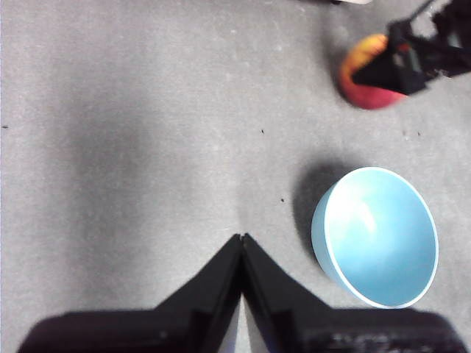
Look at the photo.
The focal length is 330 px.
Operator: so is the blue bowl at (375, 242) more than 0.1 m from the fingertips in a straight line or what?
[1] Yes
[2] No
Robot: [1] Yes
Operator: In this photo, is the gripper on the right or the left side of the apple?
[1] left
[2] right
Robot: [1] left
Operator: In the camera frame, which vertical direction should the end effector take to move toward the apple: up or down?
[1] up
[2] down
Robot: [1] up
